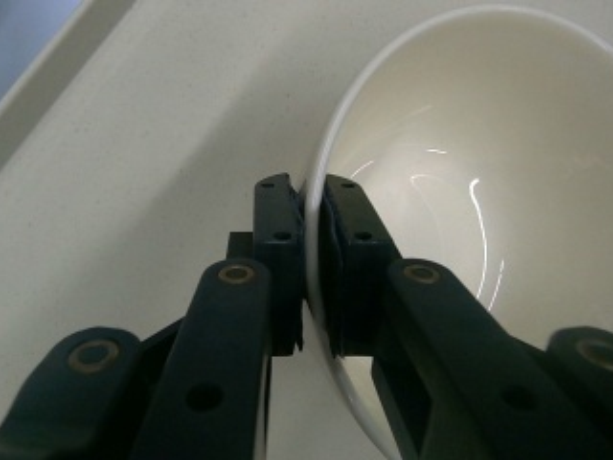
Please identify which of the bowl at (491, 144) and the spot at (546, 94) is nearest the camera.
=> The spot at (546, 94)
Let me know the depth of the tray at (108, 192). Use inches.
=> 5.5 inches
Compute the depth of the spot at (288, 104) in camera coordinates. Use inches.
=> 6.2 inches
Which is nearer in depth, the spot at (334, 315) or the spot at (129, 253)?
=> The spot at (334, 315)
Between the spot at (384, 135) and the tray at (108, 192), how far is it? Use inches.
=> 3.8 inches
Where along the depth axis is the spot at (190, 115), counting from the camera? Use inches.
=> 5.8 inches
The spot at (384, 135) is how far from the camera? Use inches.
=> 5.4 inches
